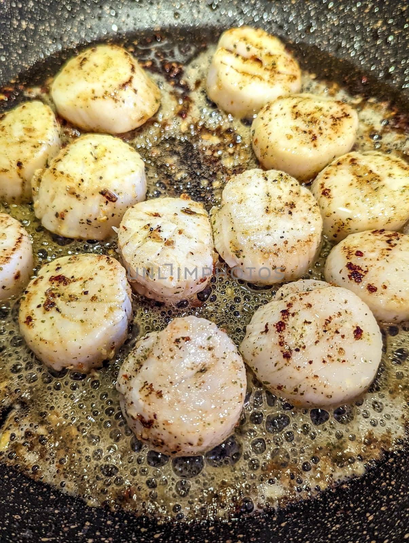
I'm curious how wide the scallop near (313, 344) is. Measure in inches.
roughly 1.7 in
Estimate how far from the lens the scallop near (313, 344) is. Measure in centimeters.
That's 18.3 cm.
